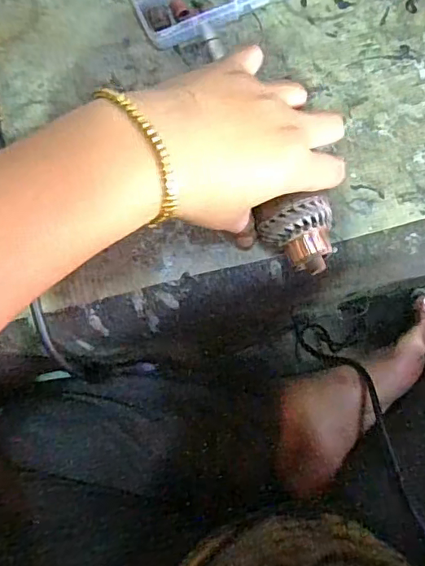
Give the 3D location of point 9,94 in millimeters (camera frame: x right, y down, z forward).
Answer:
(-148, -140, 384)

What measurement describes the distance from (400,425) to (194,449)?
0.187 m

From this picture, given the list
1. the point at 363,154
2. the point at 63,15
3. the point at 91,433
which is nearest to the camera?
the point at 363,154

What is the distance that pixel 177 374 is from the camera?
1.592ft

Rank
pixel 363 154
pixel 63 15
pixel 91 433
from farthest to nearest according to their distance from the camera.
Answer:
pixel 91 433
pixel 63 15
pixel 363 154

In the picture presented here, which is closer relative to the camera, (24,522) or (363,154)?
(363,154)

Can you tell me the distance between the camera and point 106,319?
0.359 meters

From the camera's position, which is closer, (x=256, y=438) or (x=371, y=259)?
(x=371, y=259)

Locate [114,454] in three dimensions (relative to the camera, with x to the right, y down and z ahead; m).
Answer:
(-0.081, 0.146, 0.461)

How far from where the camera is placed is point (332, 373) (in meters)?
0.482

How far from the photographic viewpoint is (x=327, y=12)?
366 millimetres

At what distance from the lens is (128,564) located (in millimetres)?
443

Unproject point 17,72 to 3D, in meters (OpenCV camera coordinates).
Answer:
(-0.144, -0.159, 0.387)

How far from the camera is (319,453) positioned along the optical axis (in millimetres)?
478

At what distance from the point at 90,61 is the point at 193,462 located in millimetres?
351

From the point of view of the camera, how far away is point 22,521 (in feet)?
1.377

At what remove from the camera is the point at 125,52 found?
1.255 feet

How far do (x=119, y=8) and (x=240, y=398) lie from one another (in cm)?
35.4

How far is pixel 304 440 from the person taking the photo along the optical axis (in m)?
0.481

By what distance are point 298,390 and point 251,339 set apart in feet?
0.218

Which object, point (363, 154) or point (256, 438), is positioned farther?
point (256, 438)

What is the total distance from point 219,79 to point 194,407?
32.0 centimetres

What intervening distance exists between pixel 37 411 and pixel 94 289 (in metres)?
0.147
